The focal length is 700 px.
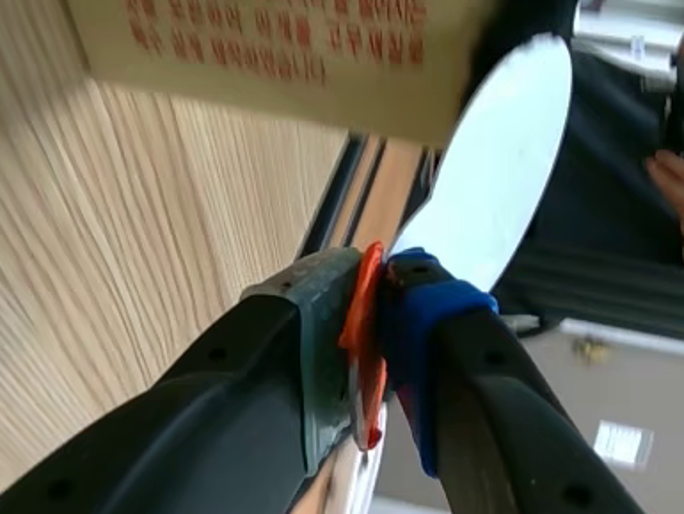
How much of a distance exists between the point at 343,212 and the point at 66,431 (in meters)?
0.273

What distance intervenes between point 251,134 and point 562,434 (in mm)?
240

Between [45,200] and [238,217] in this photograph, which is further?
[238,217]

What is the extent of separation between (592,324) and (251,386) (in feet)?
2.466

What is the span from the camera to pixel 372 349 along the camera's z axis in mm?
106

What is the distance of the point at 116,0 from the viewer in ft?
0.533

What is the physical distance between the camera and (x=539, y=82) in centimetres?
13.9

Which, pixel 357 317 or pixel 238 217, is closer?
pixel 357 317

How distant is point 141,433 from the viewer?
7.1 cm

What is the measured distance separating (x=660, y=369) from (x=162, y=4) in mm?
2651

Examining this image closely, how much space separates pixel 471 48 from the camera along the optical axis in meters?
0.137

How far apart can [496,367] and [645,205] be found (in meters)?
0.866

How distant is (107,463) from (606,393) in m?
2.715

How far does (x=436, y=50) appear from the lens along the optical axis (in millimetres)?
140

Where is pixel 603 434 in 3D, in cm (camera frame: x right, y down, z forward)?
(100.2, 68.6, 255.7)

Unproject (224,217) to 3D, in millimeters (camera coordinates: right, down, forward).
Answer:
(-45, -15, 284)

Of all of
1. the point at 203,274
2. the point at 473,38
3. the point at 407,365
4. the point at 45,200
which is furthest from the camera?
the point at 203,274

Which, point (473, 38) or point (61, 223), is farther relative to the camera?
point (61, 223)

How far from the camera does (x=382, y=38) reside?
0.470ft

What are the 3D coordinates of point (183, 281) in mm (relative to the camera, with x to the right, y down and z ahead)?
(-56, 9, 261)

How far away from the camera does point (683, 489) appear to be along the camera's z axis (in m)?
2.488

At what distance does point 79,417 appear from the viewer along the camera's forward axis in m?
0.215

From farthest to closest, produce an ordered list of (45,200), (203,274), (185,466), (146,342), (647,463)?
1. (647,463)
2. (203,274)
3. (146,342)
4. (45,200)
5. (185,466)
